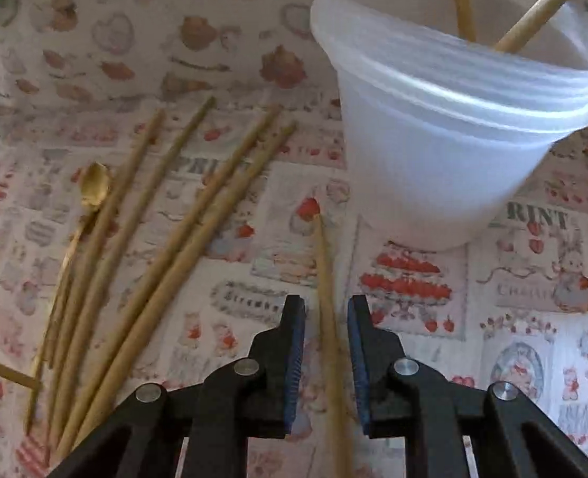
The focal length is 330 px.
Find the real distance, not the image one, between the spot at pixel 250,81 and the spot at pixel 519,10. In centimeters, please. Answer: 16.4 centimeters
How far from the camera would you say the spot at pixel 86,185 is? In centimeters, please. Answer: 17.0 centimeters
What's the camera's distance to the spot at pixel 436,280? In centimeters, please. Answer: 13.0 centimeters
